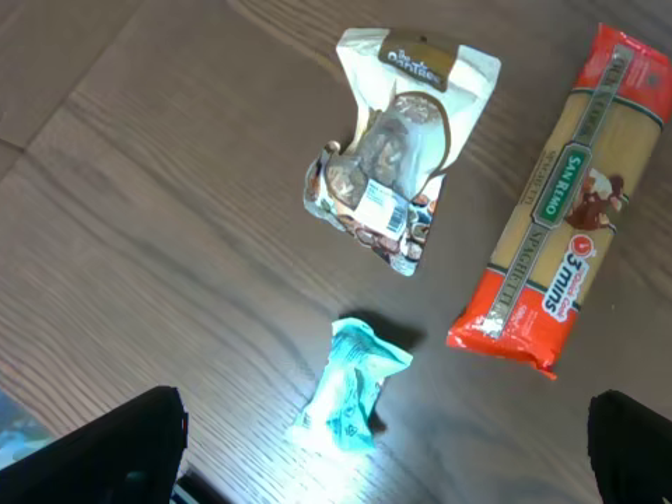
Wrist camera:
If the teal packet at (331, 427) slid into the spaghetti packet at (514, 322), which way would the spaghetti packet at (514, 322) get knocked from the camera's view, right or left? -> right
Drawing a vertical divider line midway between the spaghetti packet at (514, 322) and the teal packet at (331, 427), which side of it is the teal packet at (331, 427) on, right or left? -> left
